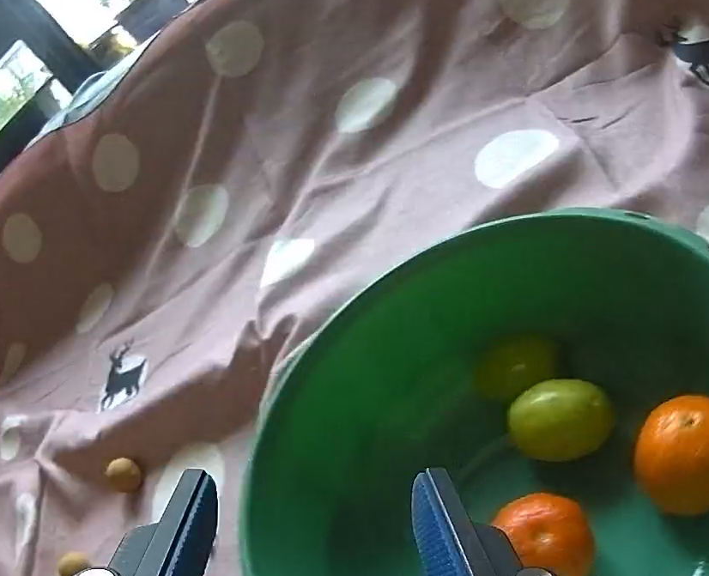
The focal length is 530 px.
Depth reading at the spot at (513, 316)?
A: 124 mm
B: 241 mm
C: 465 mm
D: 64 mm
B: 241 mm
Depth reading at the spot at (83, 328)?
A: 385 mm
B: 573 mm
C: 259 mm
B: 573 mm
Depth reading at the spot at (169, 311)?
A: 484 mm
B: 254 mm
A: 484 mm
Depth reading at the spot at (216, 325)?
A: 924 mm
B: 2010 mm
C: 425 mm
C: 425 mm
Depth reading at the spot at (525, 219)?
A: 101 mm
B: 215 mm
B: 215 mm
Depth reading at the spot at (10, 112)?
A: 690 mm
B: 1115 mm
B: 1115 mm
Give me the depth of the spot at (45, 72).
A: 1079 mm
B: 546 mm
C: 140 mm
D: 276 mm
A: 1079 mm
